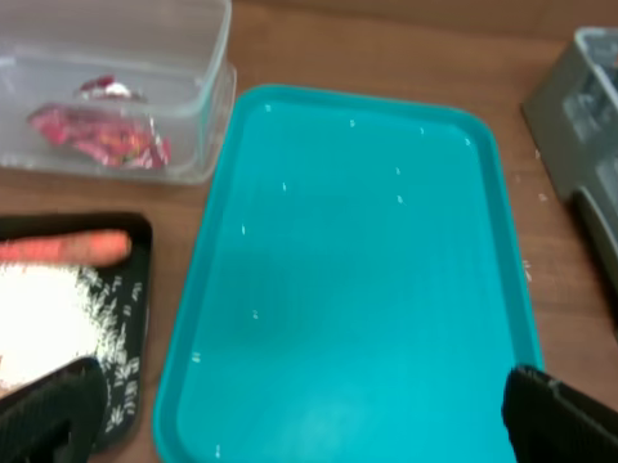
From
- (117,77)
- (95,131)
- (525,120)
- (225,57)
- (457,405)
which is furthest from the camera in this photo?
(525,120)

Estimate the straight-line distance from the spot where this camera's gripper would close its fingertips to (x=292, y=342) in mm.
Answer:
257

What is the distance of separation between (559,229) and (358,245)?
224mm

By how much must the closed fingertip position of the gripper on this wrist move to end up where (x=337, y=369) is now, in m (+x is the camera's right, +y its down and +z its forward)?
(0.025, 0.078, 0.243)

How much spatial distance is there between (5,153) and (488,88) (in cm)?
57.4

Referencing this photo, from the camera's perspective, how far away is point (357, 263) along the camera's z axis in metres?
0.39

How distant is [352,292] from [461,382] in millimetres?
116

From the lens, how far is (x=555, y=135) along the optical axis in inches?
18.94

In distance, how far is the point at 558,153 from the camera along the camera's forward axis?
477mm

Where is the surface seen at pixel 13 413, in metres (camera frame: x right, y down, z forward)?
(-0.048, 0.029, 0.066)

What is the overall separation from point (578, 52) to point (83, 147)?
0.53 metres

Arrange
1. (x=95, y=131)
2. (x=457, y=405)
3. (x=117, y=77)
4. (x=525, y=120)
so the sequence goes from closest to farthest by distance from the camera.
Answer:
(x=457, y=405) → (x=95, y=131) → (x=117, y=77) → (x=525, y=120)

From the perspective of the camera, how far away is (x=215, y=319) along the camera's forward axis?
0.35 m

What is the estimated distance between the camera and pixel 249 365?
1.088ft

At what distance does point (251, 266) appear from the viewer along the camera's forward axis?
1.244 ft

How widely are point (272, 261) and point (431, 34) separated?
0.45m

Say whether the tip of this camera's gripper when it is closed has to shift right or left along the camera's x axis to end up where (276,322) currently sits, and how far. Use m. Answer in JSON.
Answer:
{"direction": "left", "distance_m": 0.026}

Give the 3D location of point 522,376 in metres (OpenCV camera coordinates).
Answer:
(0.046, 0.031, 0.089)

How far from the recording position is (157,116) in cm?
33.5

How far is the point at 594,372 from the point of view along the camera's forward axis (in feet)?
1.19

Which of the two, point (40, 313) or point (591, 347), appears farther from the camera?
point (591, 347)

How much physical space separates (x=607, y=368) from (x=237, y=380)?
321 mm

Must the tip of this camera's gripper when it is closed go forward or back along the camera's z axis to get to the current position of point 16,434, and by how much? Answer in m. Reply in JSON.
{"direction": "back", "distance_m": 0.028}

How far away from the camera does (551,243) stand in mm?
433

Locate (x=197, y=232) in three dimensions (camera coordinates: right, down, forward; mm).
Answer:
(-106, 1, 397)

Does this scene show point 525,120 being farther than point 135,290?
Yes
